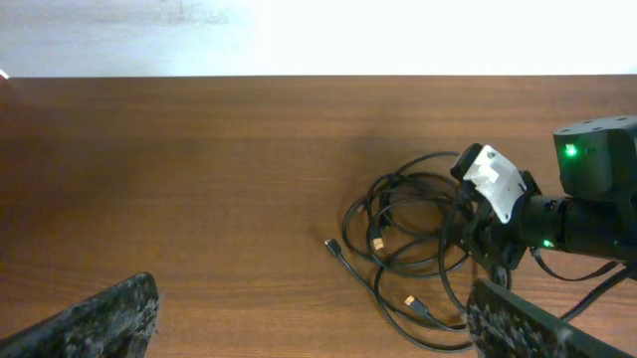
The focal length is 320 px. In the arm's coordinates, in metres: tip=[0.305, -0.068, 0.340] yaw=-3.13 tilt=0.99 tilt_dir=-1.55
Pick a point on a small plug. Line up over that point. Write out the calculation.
Small plug: pixel (421, 309)
Spot straight below the gripper: (323, 350)
Offset right in the picture: about 0.127 m
Offset up in the picture: about 0.047 m
Picture right, in the arm's axes = (cos(yaw), sin(yaw)) = (cos(-3.13), sin(-3.13)) = (-1.000, -0.012)
Picture up, in the arm's axes = (-sin(yaw), cos(yaw)) = (0.012, -1.000)
Move = offset right * picture right + offset up * picture up = 0.127 * (-1.000, -0.012) + 0.047 * (0.012, -1.000) = (-0.126, -0.049) m
Goal = tip + move = (0.305, -0.068) + (-0.126, -0.049) = (0.179, -0.117) m
Distance to move = sqrt((-0.126)^2 + (-0.049)^2) = 0.135 m
Lined up before moving (within 0.02 m)? 0.135 >= 0.02, so no
